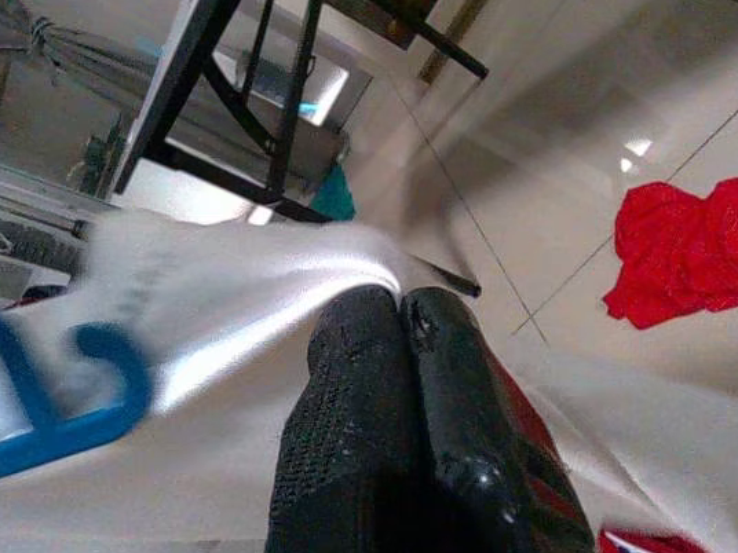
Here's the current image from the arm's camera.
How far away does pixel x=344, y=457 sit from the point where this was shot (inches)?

2.2

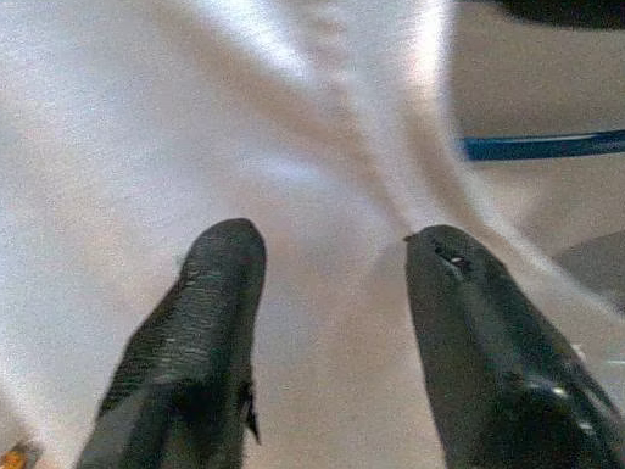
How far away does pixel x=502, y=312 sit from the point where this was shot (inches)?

2.8

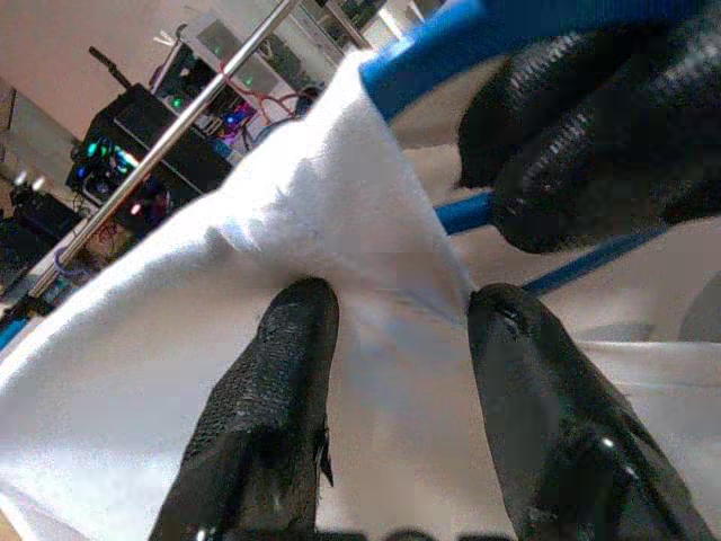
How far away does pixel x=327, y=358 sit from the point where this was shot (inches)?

2.9

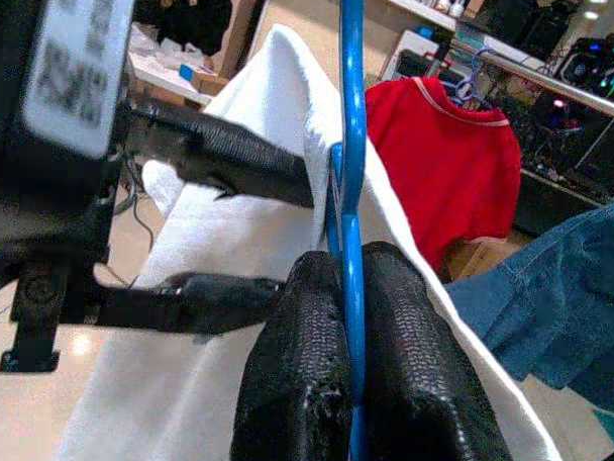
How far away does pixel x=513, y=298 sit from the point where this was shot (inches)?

26.3

